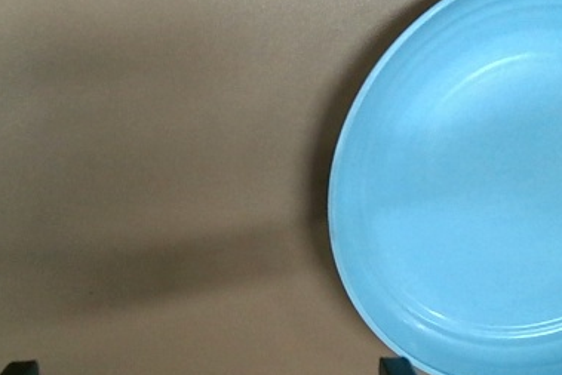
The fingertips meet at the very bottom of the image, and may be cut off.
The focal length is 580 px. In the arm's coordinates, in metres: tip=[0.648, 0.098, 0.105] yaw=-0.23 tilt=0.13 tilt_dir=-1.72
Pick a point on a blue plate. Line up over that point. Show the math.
Blue plate: pixel (524, 188)
Spot straight below the gripper: (221, 228)
Offset right in the image ≈ 0.142 m
Offset up in the image ≈ 0.018 m
Image right, in the arm's axes = (cos(yaw), sin(yaw)) = (cos(-0.23), sin(-0.23)) = (0.974, -0.228)
Image up, in the arm's axes = (-sin(yaw), cos(yaw)) = (0.228, 0.974)
Move = offset right × image right + offset up × image up = 0.142 × (0.974, -0.228) + 0.018 × (0.228, 0.974) = (0.142, -0.015) m
Goal = tip + move = (0.648, 0.098) + (0.142, -0.015) = (0.790, 0.083) m
Distance to move = √(0.142² + (-0.015)²) = 0.143 m
Lined up already (within 0.02 m)? 0.143 ≥ 0.02, so no
